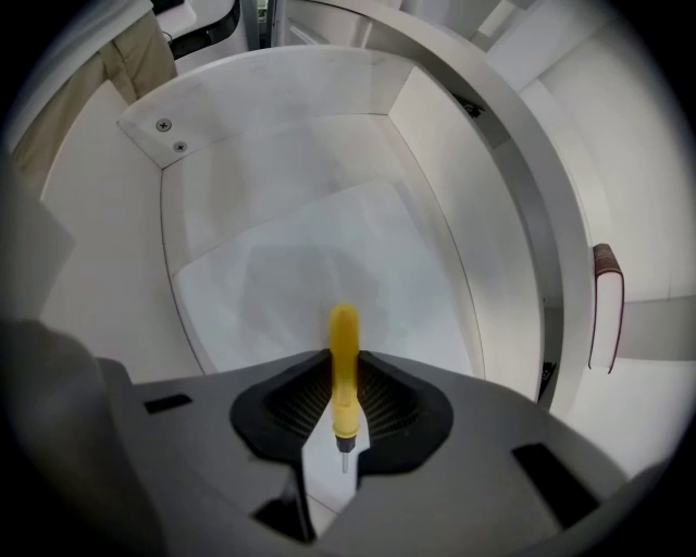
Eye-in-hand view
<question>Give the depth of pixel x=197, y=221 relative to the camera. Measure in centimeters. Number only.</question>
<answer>11.3</answer>
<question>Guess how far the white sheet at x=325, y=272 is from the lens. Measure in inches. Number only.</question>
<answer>4.8</answer>
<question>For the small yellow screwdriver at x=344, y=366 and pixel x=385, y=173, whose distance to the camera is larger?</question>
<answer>pixel x=385, y=173</answer>
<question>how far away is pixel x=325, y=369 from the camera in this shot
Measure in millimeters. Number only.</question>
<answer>100</answer>
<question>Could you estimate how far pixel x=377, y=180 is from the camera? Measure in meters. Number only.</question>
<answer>0.142</answer>
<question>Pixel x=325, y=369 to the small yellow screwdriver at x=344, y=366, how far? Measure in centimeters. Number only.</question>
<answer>1.3</answer>
